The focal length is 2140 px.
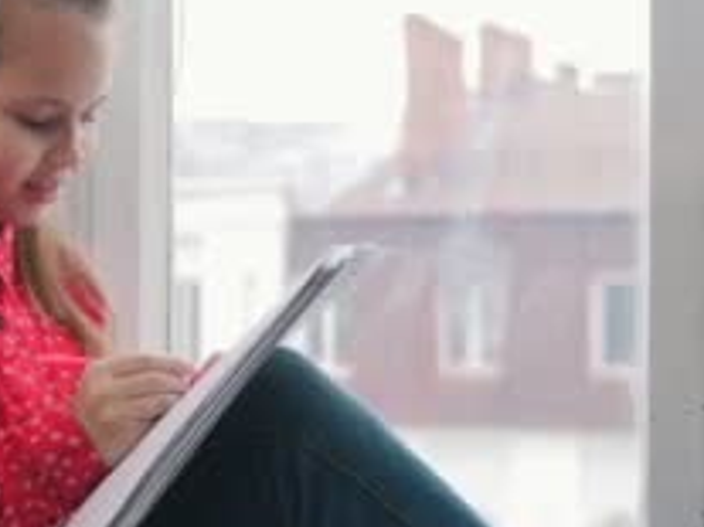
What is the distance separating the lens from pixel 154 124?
150 cm

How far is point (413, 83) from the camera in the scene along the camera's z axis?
144 centimetres

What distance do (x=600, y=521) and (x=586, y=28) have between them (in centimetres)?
32

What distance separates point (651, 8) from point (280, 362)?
315 mm

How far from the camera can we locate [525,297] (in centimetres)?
140

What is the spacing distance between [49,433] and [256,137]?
0.39 meters

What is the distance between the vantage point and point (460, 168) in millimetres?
1421

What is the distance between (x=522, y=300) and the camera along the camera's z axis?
55.1 inches

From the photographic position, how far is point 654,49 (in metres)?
1.30

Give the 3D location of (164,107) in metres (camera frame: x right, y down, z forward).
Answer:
(-0.13, -0.11, 1.50)

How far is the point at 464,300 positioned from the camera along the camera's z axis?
1.41m

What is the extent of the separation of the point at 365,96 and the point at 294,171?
0.24 feet

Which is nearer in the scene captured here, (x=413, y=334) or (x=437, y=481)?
(x=437, y=481)

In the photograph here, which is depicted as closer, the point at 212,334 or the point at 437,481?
the point at 437,481

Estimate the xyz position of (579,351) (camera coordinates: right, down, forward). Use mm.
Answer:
(147, 57, 1381)

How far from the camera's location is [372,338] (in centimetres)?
144

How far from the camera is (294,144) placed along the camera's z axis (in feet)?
4.81

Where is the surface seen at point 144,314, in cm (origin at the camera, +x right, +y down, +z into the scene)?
(-15, 4, 149)

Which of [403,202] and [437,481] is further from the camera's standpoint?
[403,202]

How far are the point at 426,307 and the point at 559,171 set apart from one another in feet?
0.42

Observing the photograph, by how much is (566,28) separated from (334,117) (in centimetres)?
17
